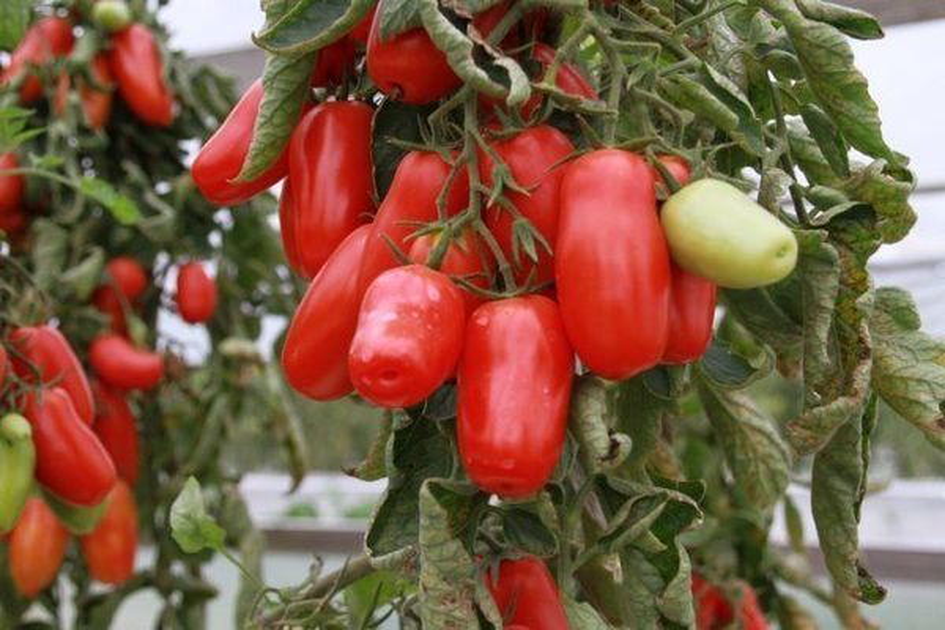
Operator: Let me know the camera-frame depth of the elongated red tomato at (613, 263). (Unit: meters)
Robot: 0.73 meters
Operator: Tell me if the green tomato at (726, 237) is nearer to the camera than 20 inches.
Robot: no
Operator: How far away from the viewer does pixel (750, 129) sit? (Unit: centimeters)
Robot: 81 centimeters
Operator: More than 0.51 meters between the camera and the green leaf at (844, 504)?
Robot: yes
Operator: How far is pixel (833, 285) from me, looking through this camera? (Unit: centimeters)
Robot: 79 centimeters
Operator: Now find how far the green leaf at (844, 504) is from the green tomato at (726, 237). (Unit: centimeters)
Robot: 18 centimeters
